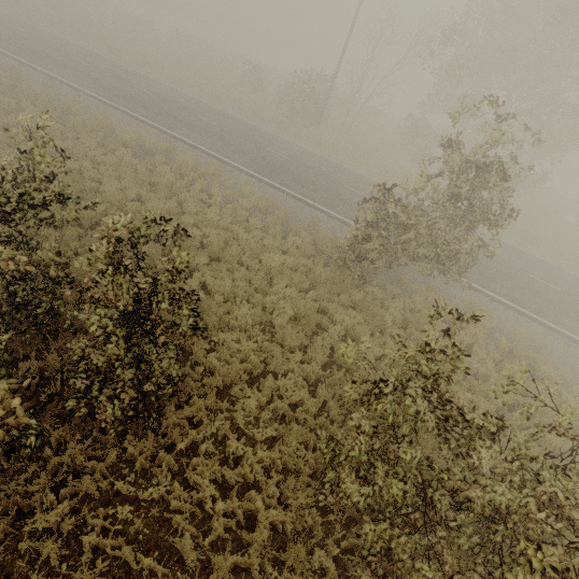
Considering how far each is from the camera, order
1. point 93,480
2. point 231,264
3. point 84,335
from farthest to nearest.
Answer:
point 231,264
point 84,335
point 93,480

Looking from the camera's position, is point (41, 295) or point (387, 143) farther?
point (387, 143)

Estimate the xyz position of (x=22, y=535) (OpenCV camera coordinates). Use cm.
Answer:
(-395, 362, 491)

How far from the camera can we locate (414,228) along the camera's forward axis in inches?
434

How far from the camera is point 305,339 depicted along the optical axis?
897 cm

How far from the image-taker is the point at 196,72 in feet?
97.8

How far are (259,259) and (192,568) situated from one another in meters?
8.67

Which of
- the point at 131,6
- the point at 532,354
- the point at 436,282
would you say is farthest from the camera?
the point at 131,6

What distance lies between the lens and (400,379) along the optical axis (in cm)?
427

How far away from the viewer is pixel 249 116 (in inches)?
963

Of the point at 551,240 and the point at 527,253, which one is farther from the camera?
the point at 551,240

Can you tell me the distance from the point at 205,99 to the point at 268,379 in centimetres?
2377

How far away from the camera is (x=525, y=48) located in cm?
1859

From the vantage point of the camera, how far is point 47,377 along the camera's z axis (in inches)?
266

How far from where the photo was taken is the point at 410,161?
27.6 m

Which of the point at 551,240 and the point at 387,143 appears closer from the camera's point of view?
the point at 551,240

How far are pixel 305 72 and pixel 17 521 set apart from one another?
1233 inches

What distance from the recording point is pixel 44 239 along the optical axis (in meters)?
9.11

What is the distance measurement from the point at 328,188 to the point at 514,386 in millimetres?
14930

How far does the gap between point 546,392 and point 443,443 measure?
7.43 metres
